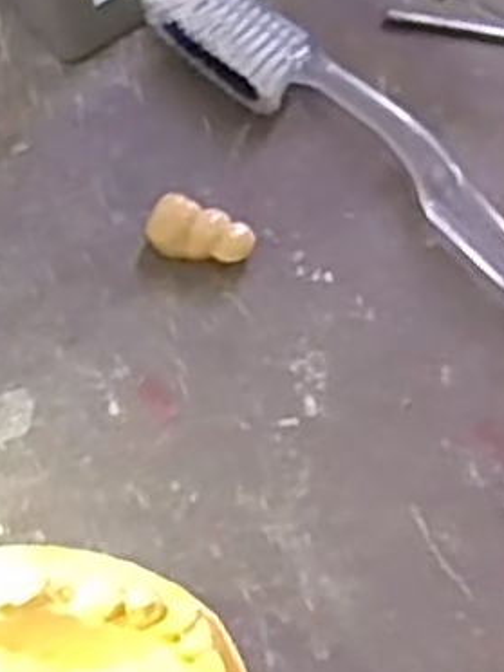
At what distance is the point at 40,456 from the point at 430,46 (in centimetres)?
13.3

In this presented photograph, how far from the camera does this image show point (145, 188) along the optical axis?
27.6 centimetres

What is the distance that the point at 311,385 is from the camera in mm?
258

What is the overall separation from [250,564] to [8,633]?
5.2 cm

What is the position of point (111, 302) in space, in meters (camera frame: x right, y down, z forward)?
(-0.030, -0.007, 0.264)

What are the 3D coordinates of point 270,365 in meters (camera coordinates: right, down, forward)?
(0.004, 0.006, 0.259)

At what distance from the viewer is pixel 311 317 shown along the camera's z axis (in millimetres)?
264

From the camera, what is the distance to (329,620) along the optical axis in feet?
0.777

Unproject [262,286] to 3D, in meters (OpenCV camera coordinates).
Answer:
(0.002, -0.011, 0.267)

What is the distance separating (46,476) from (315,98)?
107 mm

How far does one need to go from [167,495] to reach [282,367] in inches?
1.46

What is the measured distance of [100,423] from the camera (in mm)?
253

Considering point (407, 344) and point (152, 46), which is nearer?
point (407, 344)

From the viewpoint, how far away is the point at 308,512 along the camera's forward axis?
24.6 cm

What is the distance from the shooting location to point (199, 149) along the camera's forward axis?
0.281 m

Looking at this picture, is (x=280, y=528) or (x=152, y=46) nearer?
(x=280, y=528)

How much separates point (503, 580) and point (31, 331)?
0.111 meters

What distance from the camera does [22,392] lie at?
25.5 centimetres

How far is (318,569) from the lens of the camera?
241 mm
